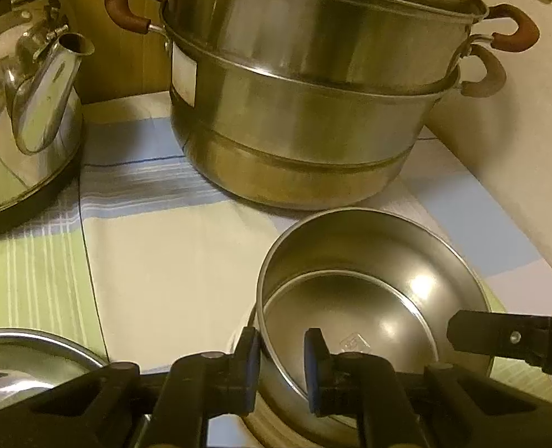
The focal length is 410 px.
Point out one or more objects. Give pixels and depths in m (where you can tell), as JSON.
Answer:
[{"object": "steel bowl", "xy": [366, 295], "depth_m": 0.206}, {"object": "checked tablecloth", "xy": [162, 260], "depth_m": 0.331}, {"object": "pale plate", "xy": [254, 427]}]

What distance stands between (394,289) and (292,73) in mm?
163

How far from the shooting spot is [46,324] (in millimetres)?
272

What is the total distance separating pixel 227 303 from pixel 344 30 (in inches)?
8.56

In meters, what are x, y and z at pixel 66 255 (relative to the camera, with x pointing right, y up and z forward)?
(-0.177, -0.026, 0.317)

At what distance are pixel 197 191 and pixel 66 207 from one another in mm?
128

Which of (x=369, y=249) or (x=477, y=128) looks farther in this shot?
(x=477, y=128)

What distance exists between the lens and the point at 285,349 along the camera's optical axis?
183 millimetres

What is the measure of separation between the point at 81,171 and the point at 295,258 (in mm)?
288

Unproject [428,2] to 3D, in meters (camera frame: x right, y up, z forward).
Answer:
(0.108, 0.160, 0.251)

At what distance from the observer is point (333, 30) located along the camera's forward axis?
9.91 inches

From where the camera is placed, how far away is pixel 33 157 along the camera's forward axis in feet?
0.986

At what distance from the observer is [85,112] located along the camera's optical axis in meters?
0.448

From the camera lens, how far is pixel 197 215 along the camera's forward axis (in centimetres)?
37.1

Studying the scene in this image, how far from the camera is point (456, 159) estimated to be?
52.0 cm

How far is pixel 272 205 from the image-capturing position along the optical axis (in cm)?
36.8

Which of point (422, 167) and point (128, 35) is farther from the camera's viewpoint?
point (422, 167)

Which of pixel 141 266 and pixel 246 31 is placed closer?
pixel 246 31
